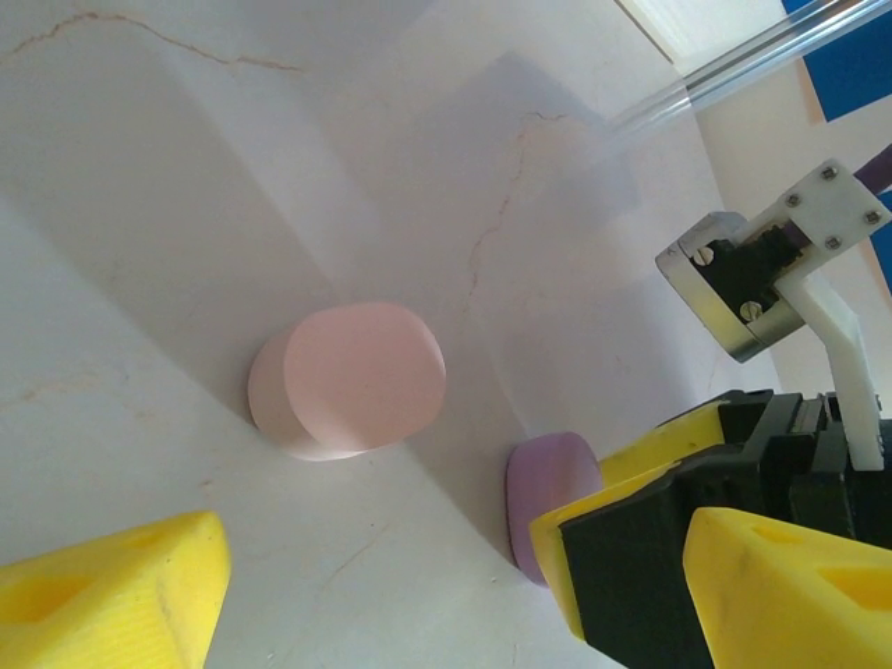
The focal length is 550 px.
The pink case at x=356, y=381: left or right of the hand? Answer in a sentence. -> Relative to my fingers, the pink case at x=356, y=381 is on my left.
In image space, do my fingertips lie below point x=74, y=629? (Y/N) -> N.
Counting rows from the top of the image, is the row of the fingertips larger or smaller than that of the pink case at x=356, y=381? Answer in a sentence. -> The row number is larger for the fingertips.
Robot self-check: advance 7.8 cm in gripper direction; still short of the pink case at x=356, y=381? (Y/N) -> N
